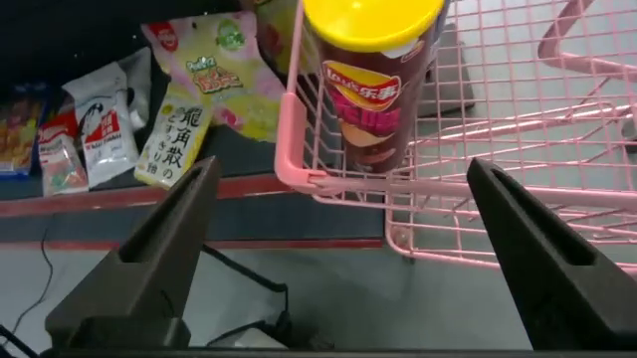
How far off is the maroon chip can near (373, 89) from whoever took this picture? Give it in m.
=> Roughly 0.191 metres
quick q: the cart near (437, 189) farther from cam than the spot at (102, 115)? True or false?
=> False
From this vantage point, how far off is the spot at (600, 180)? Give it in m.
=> Roughly 0.803 metres
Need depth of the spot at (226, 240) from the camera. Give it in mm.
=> Roughly 985 millimetres
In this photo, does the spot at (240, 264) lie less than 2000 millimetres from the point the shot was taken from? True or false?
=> True
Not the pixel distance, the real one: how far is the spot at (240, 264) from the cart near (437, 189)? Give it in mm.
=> Roughly 928 millimetres
